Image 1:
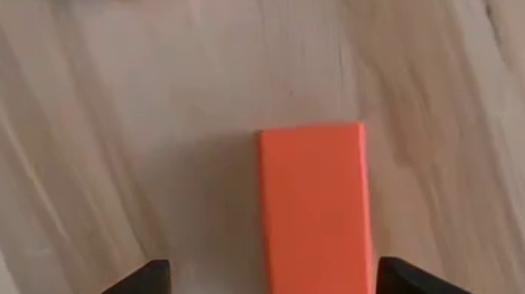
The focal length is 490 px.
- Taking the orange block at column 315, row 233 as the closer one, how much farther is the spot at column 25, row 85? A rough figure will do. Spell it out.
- Three centimetres.
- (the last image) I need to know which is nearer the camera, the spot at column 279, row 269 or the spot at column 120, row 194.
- The spot at column 279, row 269.
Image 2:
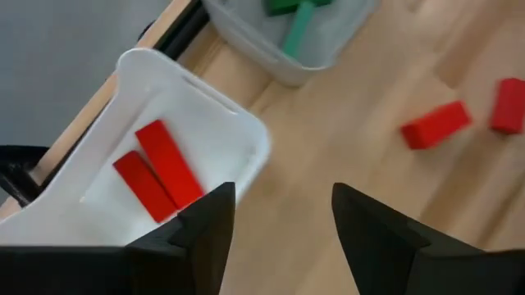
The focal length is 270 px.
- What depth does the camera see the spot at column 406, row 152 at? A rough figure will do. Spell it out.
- Twenty-nine centimetres.
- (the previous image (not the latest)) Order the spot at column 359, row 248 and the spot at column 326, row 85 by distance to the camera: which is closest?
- The spot at column 359, row 248.
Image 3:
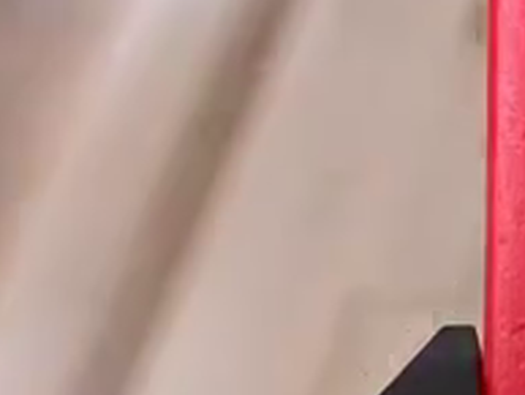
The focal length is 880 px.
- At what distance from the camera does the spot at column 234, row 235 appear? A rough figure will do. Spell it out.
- Twenty-six centimetres.
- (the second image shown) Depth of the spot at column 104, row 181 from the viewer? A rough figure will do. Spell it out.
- Twenty-seven centimetres.
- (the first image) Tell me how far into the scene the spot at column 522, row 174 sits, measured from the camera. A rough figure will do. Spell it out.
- Seventeen centimetres.
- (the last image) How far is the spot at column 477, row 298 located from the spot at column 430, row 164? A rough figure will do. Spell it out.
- Five centimetres.
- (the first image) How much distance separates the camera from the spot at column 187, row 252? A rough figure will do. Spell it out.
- Seventeen centimetres.
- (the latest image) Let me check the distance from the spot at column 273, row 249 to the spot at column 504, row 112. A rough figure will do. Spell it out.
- Seventeen centimetres.
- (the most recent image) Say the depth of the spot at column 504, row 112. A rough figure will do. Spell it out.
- Nine centimetres.
